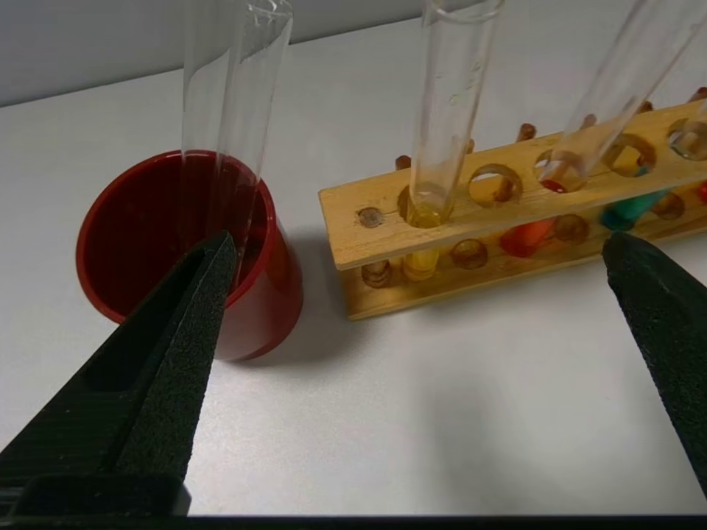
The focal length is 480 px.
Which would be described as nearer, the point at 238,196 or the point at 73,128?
the point at 238,196

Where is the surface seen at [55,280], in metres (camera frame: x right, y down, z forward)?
(-0.180, 0.009, 0.299)

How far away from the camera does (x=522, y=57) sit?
0.327 m

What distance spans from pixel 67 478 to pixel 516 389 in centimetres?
22.3

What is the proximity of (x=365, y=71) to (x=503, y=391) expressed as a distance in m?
0.234

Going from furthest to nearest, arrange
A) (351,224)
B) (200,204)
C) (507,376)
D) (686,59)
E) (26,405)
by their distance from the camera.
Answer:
(686,59)
(26,405)
(507,376)
(200,204)
(351,224)

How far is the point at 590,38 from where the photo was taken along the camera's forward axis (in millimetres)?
328

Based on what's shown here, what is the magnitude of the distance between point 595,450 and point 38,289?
1.076 ft

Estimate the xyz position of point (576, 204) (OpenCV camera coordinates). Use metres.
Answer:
(0.091, -0.025, 0.187)

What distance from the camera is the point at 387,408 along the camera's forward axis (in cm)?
24.9

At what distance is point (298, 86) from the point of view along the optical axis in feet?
1.105

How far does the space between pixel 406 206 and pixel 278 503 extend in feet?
0.525

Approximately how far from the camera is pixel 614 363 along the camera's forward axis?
245 millimetres

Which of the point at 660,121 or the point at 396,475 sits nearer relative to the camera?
the point at 660,121

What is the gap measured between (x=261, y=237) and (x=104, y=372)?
0.451 ft

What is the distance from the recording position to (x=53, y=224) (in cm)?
31.5

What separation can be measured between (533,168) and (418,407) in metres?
0.133

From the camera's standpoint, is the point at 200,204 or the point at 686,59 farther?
the point at 686,59

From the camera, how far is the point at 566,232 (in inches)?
10.17

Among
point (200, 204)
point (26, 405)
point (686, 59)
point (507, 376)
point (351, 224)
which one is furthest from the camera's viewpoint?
point (686, 59)

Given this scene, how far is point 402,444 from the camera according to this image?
242 millimetres

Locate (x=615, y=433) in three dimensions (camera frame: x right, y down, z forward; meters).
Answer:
(0.133, 0.086, 0.232)

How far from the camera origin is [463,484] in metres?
0.231
